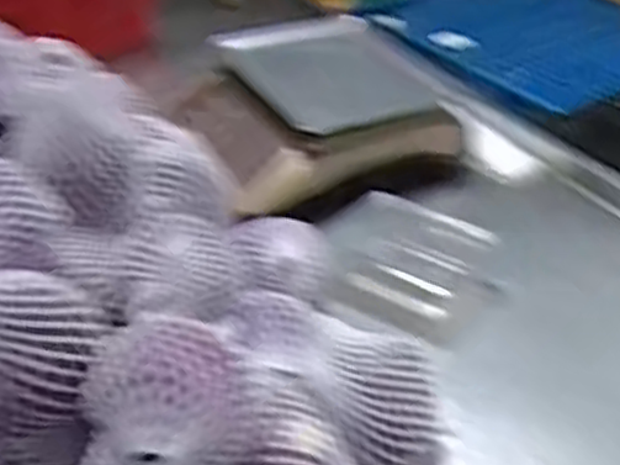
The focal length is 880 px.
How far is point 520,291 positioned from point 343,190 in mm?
300

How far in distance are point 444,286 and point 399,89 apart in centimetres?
69.8

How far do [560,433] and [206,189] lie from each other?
435 millimetres

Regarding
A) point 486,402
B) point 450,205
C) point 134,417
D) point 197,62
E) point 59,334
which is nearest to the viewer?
point 134,417

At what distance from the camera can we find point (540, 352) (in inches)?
36.71

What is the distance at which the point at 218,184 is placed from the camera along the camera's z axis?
0.94 metres

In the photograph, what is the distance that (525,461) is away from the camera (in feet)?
2.68

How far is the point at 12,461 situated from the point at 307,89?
96.6cm

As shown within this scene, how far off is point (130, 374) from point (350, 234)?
17.11 inches

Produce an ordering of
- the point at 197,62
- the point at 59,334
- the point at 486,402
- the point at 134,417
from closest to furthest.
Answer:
1. the point at 134,417
2. the point at 59,334
3. the point at 486,402
4. the point at 197,62

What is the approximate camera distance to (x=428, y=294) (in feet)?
3.19

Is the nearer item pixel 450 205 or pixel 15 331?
pixel 15 331

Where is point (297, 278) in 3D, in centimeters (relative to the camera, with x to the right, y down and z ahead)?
(-1.1, 4.6, 89.8)

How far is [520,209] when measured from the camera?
122.3 cm

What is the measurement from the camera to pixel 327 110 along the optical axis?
1586 mm

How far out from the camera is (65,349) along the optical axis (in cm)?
69.1

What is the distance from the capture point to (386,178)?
3.965 ft

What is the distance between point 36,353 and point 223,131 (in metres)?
0.65

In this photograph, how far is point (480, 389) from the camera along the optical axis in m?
0.89

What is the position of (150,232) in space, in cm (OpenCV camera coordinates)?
(-13.6, 0.1, 80.0)

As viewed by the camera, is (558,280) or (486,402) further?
(558,280)

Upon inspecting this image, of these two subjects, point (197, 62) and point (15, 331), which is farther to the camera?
point (197, 62)

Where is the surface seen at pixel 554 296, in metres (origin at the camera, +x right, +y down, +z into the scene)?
(0.286, 0.074, 1.008)
